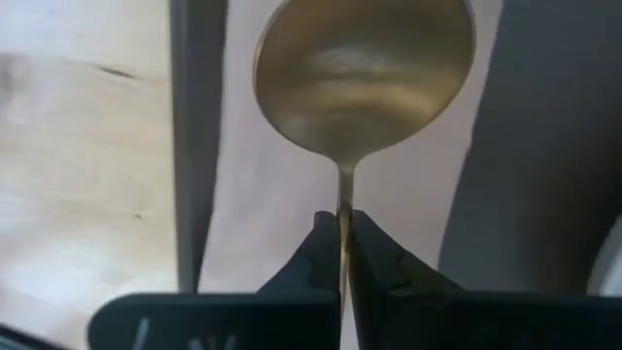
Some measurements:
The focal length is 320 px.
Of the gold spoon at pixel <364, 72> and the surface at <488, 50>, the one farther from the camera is the surface at <488, 50>.
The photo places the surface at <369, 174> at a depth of 13.9 cm.
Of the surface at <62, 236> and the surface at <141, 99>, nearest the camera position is the surface at <141, 99>.
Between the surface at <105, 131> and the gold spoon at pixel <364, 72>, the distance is 17.4 cm.
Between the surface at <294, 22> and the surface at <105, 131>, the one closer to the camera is the surface at <294, 22>.
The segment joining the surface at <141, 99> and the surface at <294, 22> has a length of 13.2 cm.
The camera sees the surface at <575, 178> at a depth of 12.4 cm.
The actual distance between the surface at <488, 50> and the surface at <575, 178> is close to 6.2 cm.
